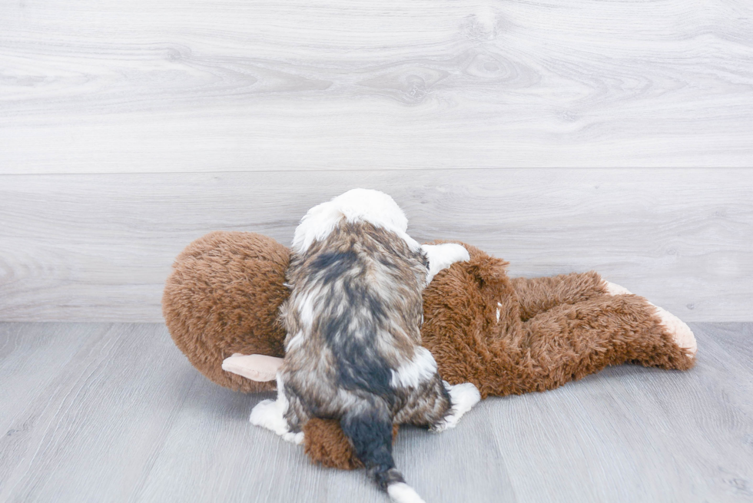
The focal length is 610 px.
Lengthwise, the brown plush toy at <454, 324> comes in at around 19.3 inches.
